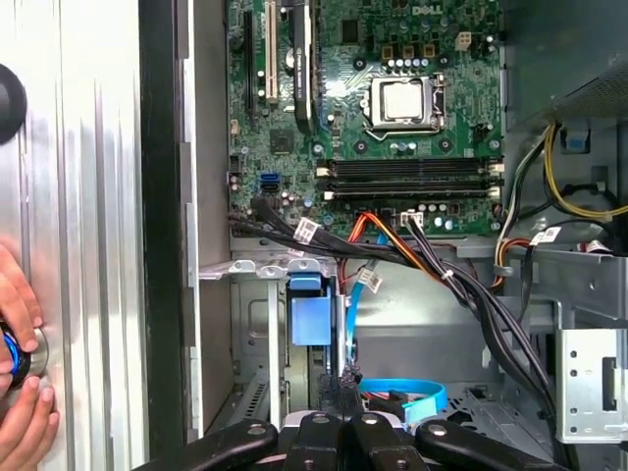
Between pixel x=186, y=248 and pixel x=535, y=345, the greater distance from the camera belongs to pixel x=535, y=345.
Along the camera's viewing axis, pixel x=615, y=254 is 27 centimetres out.
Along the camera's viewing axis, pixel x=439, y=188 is 34 centimetres out.
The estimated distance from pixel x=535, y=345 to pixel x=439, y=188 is 17 centimetres.
